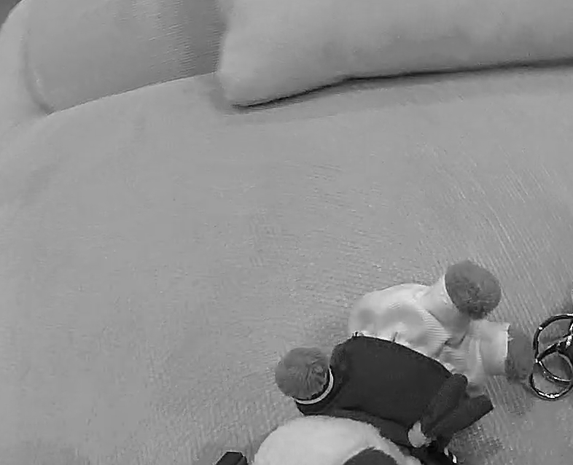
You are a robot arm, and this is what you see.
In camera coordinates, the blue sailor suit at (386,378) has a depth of 13.7 cm.
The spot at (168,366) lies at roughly 21.9 cm from the camera.
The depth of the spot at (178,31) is 38.2 cm.
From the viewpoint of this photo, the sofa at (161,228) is 26.9 cm away.
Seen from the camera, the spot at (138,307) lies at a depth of 24.0 cm.
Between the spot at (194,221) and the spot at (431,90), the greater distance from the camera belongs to the spot at (431,90).
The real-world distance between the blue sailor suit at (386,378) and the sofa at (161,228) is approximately 16.4 cm.
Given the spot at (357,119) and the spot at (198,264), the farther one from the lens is the spot at (357,119).
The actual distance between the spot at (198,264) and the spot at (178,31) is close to 21.5 cm.
